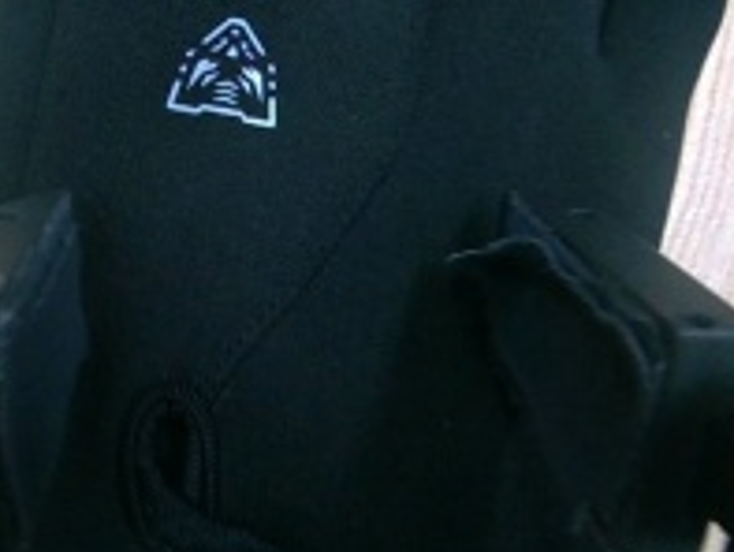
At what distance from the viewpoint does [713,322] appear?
0.076 m

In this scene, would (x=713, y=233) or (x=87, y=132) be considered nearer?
(x=87, y=132)

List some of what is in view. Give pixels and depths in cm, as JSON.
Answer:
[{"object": "small white logo", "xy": [225, 72], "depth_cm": 9.4}]

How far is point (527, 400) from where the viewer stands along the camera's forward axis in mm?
94

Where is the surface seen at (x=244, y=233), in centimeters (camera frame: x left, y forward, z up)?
(1.4, 9.1, 0.5)

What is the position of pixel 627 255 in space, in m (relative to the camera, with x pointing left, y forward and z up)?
(-0.026, 0.088, 0.002)

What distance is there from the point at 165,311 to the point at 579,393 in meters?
0.044

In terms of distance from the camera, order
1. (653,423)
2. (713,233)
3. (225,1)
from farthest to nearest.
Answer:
(713,233), (225,1), (653,423)

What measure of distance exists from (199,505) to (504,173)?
0.054 m

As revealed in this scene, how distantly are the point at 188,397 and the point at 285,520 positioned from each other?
0.055 feet

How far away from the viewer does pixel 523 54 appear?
106 mm

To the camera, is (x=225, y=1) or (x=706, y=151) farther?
(x=706, y=151)

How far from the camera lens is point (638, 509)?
78 millimetres

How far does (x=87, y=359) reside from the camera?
0.085m

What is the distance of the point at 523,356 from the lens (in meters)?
0.094

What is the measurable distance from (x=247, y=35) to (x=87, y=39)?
2.0 cm

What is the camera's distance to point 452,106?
0.102 metres

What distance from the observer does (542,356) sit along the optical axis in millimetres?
90
